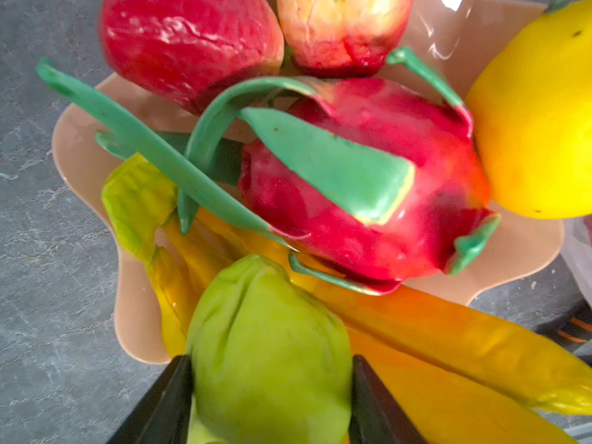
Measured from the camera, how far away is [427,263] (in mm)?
121

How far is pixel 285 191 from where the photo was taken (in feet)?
0.367

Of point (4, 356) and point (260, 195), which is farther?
point (4, 356)

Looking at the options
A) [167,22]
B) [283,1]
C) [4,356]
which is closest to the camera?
[167,22]

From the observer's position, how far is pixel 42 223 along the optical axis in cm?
17.1

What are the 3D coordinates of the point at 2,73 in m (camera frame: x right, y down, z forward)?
(-0.183, -0.087, 0.148)

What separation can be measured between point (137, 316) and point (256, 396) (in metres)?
0.086

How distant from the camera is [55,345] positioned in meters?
0.191

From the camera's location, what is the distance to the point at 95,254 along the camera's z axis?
0.182 metres

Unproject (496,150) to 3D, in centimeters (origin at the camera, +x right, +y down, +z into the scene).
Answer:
(8.2, -2.8, 12.2)

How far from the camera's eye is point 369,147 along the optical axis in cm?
9.7

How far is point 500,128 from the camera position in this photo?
11.9 cm

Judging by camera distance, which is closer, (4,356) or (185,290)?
(185,290)

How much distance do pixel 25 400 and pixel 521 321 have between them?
424 millimetres

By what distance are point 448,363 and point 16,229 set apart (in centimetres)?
27.5

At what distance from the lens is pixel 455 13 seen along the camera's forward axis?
0.147 m

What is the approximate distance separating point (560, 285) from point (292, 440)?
294 millimetres
